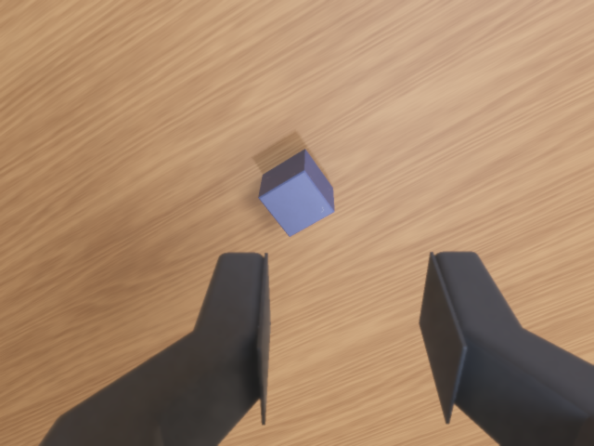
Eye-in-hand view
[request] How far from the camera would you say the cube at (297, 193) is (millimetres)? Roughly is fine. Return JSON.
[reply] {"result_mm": 231}
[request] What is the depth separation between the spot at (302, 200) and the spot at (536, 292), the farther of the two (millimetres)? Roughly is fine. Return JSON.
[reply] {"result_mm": 50}
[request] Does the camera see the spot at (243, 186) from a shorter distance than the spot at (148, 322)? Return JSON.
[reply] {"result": true}
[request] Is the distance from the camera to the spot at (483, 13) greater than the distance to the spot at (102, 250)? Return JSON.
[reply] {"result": false}
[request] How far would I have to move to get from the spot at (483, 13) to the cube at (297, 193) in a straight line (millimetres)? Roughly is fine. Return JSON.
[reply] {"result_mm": 102}
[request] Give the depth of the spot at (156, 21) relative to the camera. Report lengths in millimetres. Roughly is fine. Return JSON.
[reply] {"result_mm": 220}
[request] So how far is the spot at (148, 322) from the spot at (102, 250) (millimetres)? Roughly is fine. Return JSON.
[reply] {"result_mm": 50}
